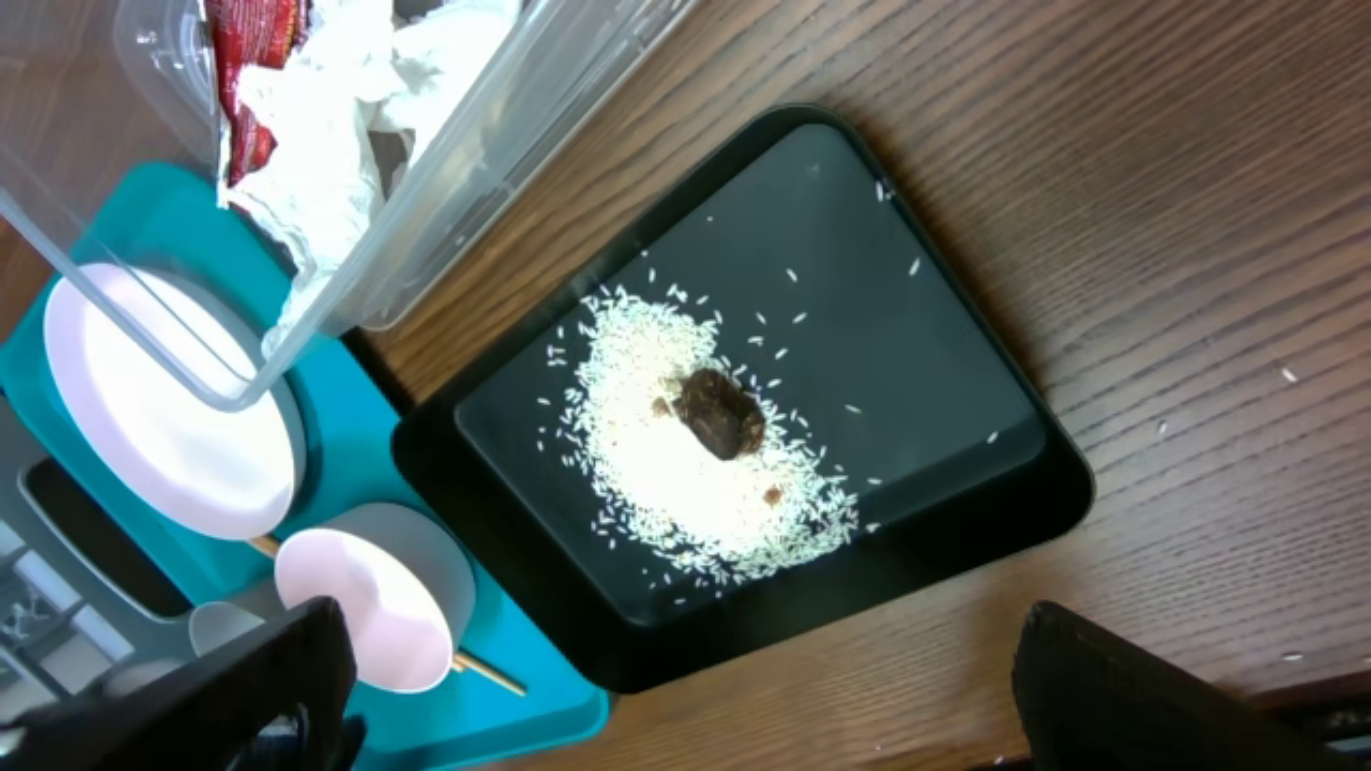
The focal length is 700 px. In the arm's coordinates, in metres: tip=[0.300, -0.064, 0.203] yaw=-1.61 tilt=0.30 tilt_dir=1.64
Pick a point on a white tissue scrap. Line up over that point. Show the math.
White tissue scrap: pixel (450, 41)
Where the gripper would land: (837, 248)
Gap right in the image ≈ -0.148 m
Gap up in the image ≈ 0.072 m
Image right, in the arm's axes = (cos(yaw), sin(yaw)) = (cos(-1.61), sin(-1.61)) = (-0.039, -0.999)
Image up, in the arm's axes = (-sin(yaw), cos(yaw)) = (0.999, -0.039)
Move = gap right * image right + gap up * image up = -0.148 * (-0.039, -0.999) + 0.072 * (0.999, -0.039) = (0.078, 0.145) m
Goal = tip + move = (0.300, -0.064) + (0.078, 0.145) = (0.378, 0.081) m
Distance to move = sqrt(0.078^2 + 0.145^2) = 0.165 m
Lined up before moving (within 0.02 m)? 0.165 >= 0.02, so no
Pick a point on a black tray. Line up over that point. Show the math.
Black tray: pixel (782, 206)
Where the gripper would land: (837, 248)
Gap right in the image ≈ -0.023 m
Gap up in the image ≈ 0.015 m
Image right, in the arm's axes = (cos(yaw), sin(yaw)) = (cos(-1.61), sin(-1.61)) = (-0.039, -0.999)
Image up, in the arm's axes = (-sin(yaw), cos(yaw)) = (0.999, -0.039)
Move = gap right * image right + gap up * image up = -0.023 * (-0.039, -0.999) + 0.015 * (0.999, -0.039) = (0.016, 0.022) m
Goal = tip + move = (0.300, -0.064) + (0.016, 0.022) = (0.316, -0.042) m
Distance to move = sqrt(0.016^2 + 0.022^2) = 0.027 m
Lined up before moving (within 0.02 m)? 0.027 >= 0.02, so no
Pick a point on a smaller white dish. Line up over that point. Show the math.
Smaller white dish: pixel (378, 560)
Where the gripper would land: (837, 248)
Gap right in the image ≈ -0.221 m
Gap up in the image ≈ -0.180 m
Image right, in the arm's axes = (cos(yaw), sin(yaw)) = (cos(-1.61), sin(-1.61)) = (-0.039, -0.999)
Image up, in the arm's axes = (-sin(yaw), cos(yaw)) = (0.999, -0.039)
Move = gap right * image right + gap up * image up = -0.221 * (-0.039, -0.999) + (-0.180) * (0.999, -0.039) = (-0.171, 0.228) m
Goal = tip + move = (0.300, -0.064) + (-0.171, 0.228) = (0.129, 0.164) m
Distance to move = sqrt((-0.171)^2 + 0.228^2) = 0.285 m
Lined up before moving (within 0.02 m)? 0.285 >= 0.02, so no
